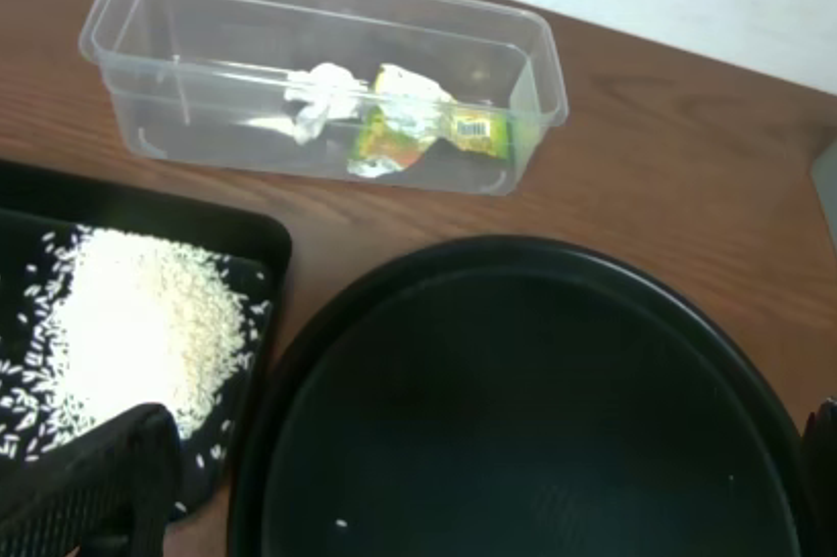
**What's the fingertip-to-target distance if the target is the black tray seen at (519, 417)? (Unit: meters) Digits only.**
0.343

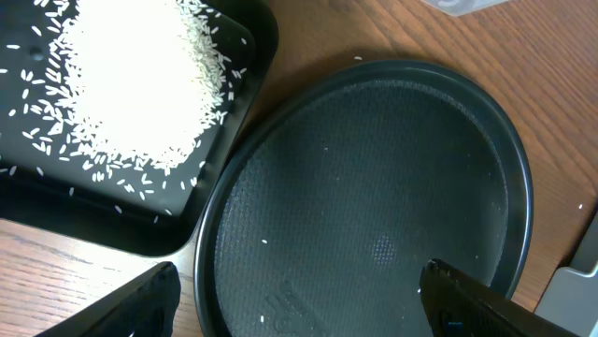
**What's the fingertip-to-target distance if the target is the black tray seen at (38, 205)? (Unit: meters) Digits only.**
0.205

